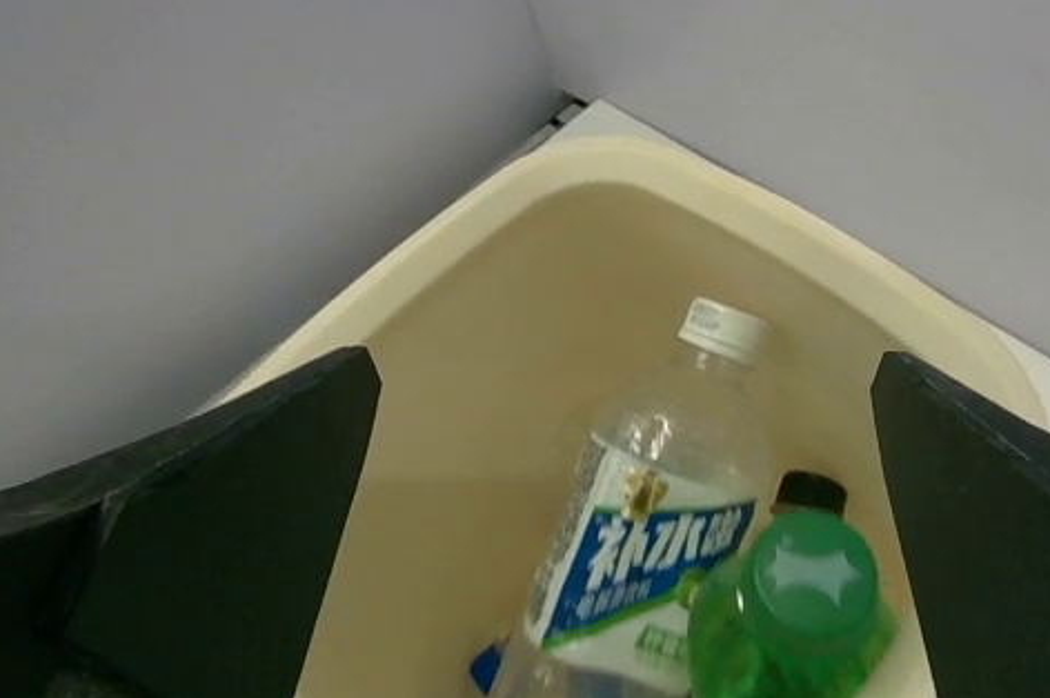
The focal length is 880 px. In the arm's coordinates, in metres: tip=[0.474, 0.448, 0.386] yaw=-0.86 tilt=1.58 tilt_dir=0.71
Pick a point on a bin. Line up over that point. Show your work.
Bin: pixel (548, 287)
Spot straight below the gripper: (715, 645)
Gap right in the picture ≈ -0.054 m
Gap up in the picture ≈ 0.119 m
Picture right, in the arm's axes = (cos(yaw), sin(yaw)) = (cos(-0.86), sin(-0.86)) = (0.652, -0.758)
Picture up, in the arm's axes = (-sin(yaw), cos(yaw)) = (0.758, 0.652)
Move = gap right × picture right + gap up × picture up = -0.054 × (0.652, -0.758) + 0.119 × (0.758, 0.652) = (0.055, 0.119) m
Goal = tip + move = (0.474, 0.448) + (0.055, 0.119) = (0.529, 0.567) m
Length of the move = √(0.055² + 0.119²) = 0.131 m
Lined up already (within 0.02 m)? 0.131 ≥ 0.02, so no
